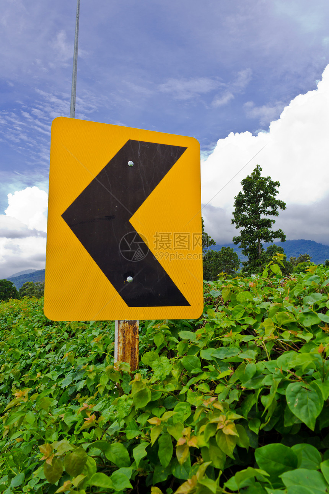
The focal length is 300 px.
230 millimetres wide hole, the rusty metal post at [127, 342] pass or not Answer: Yes.
